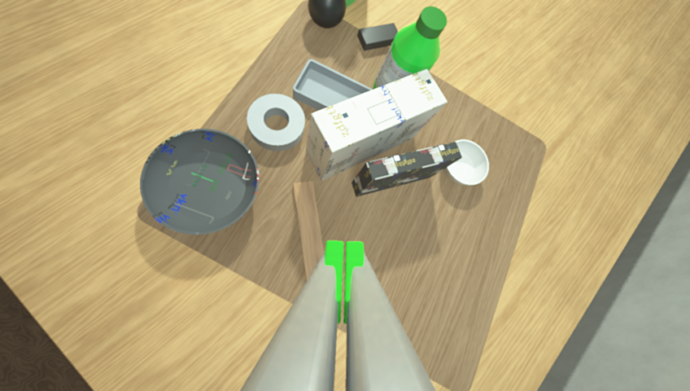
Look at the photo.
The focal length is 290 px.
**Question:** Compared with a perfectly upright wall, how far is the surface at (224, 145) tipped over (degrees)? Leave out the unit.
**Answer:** 37

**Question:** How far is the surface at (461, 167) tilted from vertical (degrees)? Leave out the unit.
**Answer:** 90

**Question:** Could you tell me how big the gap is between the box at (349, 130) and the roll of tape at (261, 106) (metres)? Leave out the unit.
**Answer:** 0.016

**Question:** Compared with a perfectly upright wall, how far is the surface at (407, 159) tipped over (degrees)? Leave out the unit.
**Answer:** 90

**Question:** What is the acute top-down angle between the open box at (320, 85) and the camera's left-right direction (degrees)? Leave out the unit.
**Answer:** 23

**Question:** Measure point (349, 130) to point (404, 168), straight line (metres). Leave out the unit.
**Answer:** 0.075

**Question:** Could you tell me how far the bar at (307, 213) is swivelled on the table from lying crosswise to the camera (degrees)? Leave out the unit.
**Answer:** 80

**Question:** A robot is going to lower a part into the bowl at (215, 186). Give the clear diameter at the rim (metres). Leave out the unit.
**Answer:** 0.116

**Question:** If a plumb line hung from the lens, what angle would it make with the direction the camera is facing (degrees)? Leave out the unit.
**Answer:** 18

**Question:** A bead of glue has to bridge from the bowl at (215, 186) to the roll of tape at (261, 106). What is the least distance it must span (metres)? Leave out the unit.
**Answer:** 0.023

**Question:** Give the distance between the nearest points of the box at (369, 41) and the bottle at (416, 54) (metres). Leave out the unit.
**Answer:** 0.045

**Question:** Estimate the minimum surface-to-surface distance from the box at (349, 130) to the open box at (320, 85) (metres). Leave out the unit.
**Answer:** 0.004

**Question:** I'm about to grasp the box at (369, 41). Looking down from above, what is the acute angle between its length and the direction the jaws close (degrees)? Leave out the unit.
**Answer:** 23

